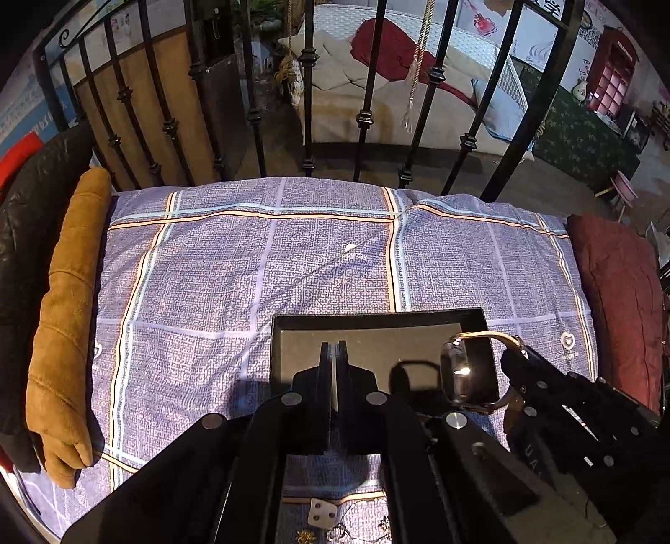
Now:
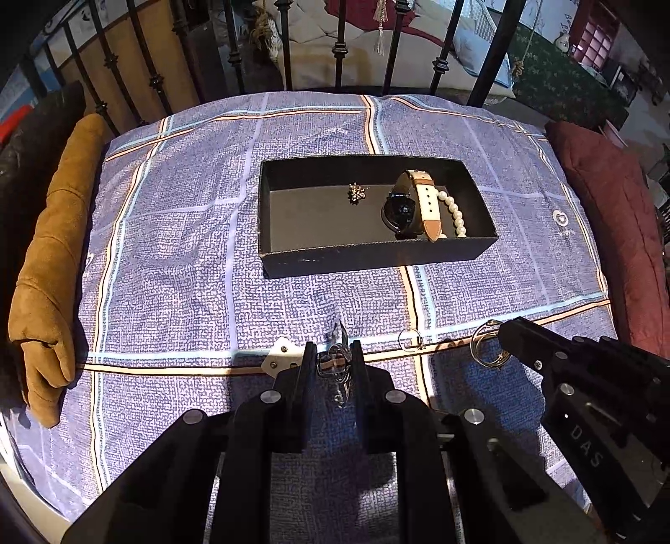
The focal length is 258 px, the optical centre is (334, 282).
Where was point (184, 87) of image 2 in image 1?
[199, 135]
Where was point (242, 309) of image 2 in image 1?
hidden
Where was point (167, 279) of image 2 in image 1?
[182, 411]
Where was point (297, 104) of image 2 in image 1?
[315, 203]
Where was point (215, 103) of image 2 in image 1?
[227, 186]
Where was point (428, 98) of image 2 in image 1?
[455, 199]
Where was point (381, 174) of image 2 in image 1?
[397, 324]
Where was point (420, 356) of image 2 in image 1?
hidden
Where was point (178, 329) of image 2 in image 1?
hidden
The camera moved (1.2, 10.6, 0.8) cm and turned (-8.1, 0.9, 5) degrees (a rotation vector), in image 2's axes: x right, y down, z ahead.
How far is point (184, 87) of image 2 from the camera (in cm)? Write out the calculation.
In image 1: (199, 135)
Lens distortion: too large to triangulate
Depth ~ 42.0 cm
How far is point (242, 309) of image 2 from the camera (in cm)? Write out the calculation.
In image 1: hidden, so can't triangulate
Depth ~ 19.1 cm
